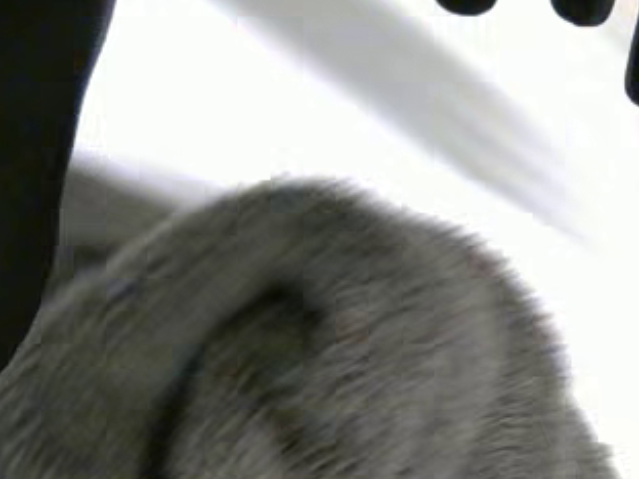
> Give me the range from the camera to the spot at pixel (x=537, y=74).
Approx. 57.2 cm
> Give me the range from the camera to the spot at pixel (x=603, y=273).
Approx. 47.4 cm
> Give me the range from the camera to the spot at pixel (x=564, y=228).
Approx. 46.8 cm
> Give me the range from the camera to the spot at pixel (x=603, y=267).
Approx. 47.7 cm
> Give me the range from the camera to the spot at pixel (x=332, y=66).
Approx. 39.9 cm
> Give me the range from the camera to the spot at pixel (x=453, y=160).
Approx. 42.7 cm
